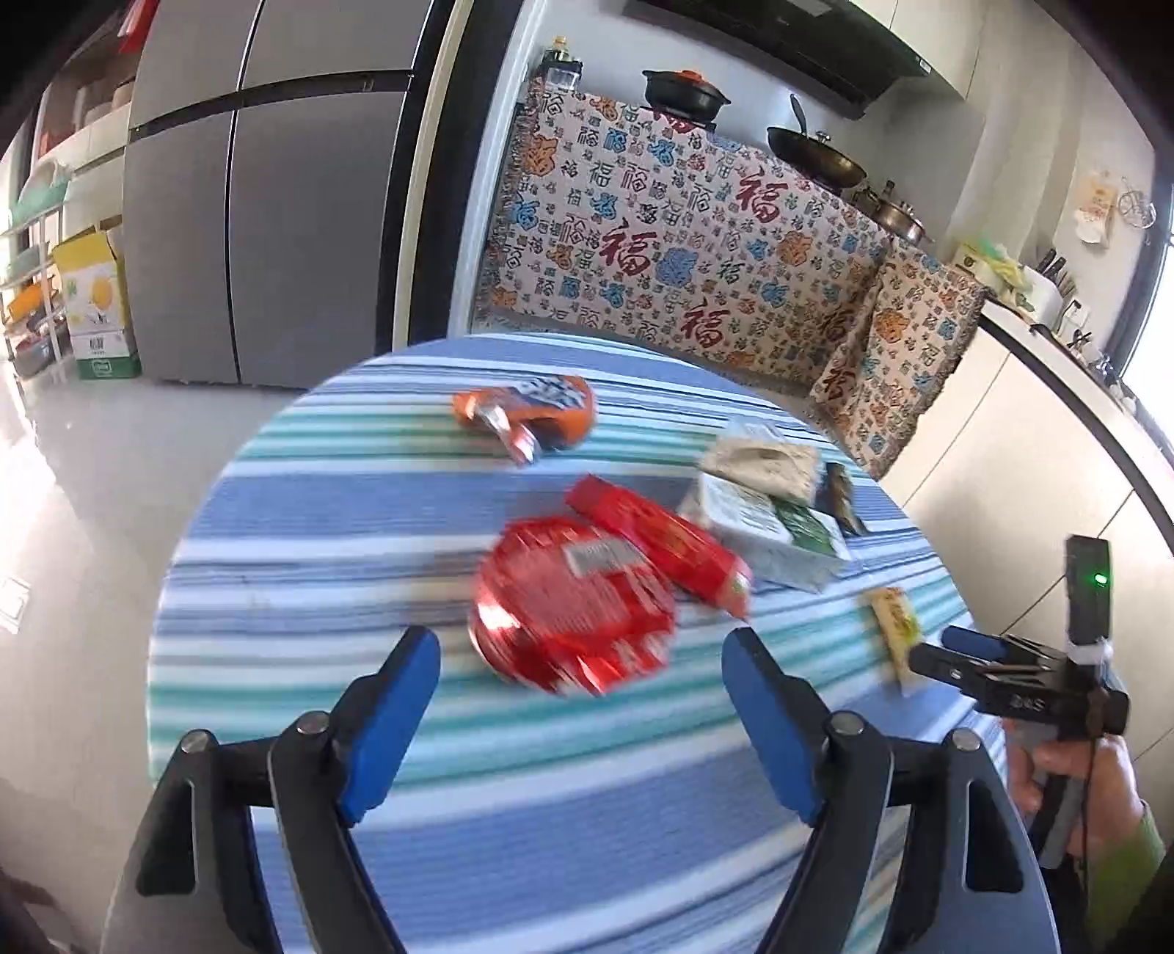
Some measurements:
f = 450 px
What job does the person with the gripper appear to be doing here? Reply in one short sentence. They seem to be picking up or sorting packets and wrappers on a table.
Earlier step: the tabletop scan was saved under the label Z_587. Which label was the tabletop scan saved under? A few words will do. Z_587
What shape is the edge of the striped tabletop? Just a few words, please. Rounded, curved edge
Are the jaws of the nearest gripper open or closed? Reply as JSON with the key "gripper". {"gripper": "open"}
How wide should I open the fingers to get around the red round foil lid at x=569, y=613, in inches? 3.4 inches
